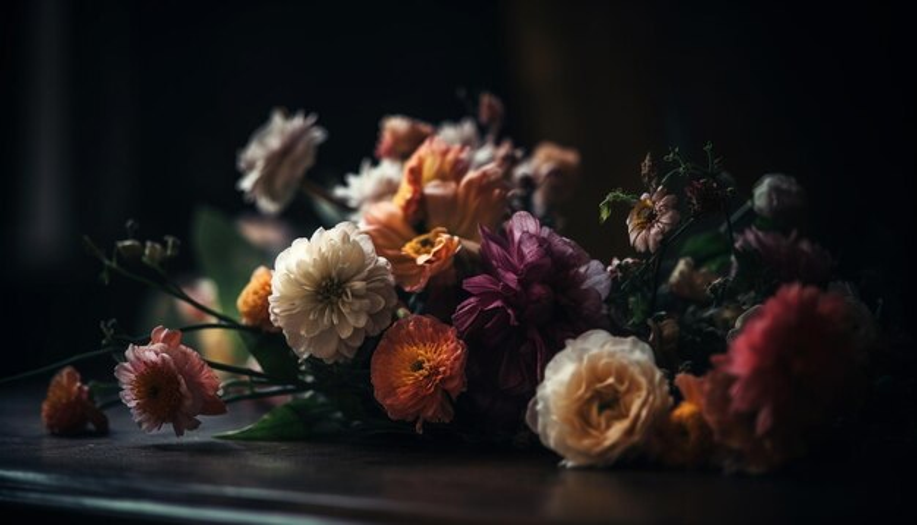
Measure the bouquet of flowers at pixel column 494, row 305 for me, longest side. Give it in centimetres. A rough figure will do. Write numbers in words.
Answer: Forty-four centimetres.
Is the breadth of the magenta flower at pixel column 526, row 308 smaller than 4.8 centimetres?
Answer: No.
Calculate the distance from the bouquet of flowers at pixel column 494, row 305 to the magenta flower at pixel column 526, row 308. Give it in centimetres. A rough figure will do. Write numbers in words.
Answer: Two centimetres.
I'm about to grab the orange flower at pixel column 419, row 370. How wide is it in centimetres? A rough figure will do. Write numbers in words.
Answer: Six centimetres.
